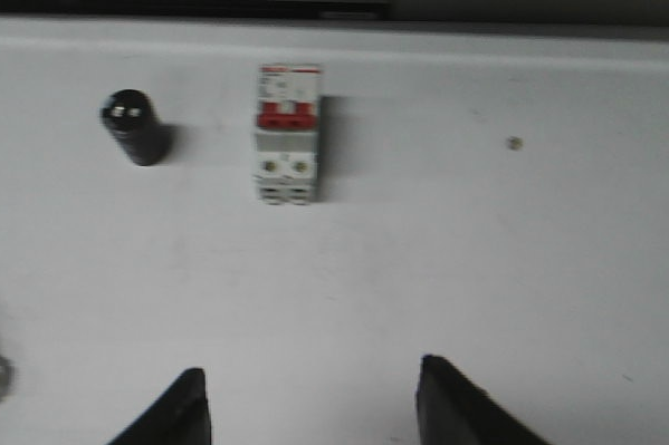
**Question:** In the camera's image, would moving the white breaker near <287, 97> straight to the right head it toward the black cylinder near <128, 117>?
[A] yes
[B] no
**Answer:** B

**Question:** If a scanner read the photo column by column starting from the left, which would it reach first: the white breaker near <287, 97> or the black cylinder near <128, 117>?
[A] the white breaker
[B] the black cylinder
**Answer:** B

